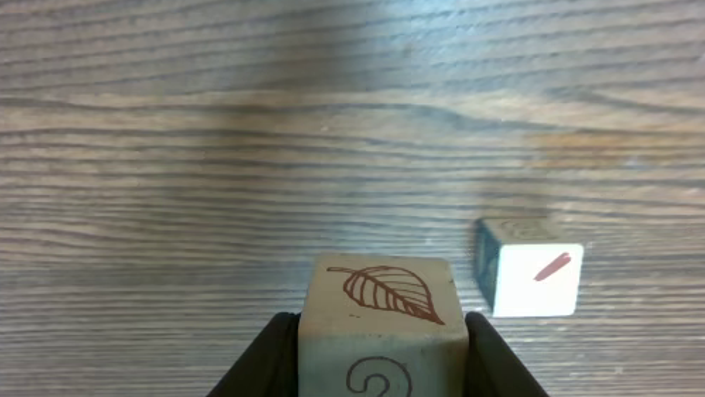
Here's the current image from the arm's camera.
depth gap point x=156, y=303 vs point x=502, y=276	3.5 cm
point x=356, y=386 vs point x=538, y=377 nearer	point x=356, y=386
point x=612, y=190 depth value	19.1 cm
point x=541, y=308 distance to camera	17.4 cm
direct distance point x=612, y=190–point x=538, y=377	9.6 cm
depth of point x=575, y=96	17.9 cm
